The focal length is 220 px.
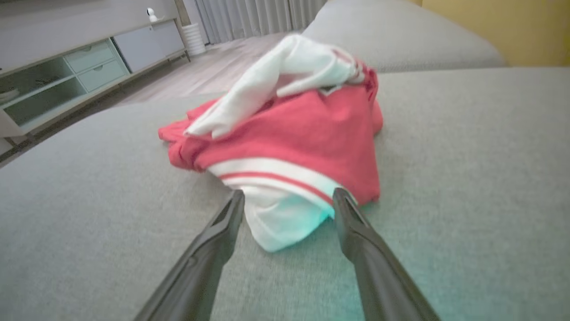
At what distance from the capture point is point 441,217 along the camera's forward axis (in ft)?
0.447

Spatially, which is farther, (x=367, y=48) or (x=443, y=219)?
(x=367, y=48)

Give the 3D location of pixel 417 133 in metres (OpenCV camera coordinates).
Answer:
(0.119, -0.040, 0.195)

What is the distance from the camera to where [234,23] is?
3.349 meters

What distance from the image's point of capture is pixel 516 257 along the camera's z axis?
0.369 feet

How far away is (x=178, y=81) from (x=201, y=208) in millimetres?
2364

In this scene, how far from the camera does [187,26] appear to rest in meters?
2.776

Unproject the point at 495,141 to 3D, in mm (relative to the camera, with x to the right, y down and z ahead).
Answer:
(171, -30, 173)

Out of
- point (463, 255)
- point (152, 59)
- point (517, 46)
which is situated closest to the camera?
point (463, 255)

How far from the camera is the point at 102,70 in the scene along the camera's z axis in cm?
178.2

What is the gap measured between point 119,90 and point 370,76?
2.861m

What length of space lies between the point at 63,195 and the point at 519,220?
0.406 m

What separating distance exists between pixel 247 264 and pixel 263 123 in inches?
3.59

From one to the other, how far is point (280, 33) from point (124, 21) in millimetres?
1924

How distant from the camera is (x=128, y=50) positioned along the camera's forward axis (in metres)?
1.973

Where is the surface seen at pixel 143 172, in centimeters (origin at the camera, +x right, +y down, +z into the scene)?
(-15.2, -0.7, 23.3)

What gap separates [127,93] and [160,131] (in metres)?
2.514

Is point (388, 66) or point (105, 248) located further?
point (388, 66)

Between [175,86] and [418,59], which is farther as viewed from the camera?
[175,86]

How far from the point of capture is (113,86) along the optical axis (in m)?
2.023

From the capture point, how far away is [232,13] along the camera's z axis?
3.265m

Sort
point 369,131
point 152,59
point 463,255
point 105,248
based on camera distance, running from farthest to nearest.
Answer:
1. point 152,59
2. point 105,248
3. point 369,131
4. point 463,255

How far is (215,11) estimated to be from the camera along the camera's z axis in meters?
3.299
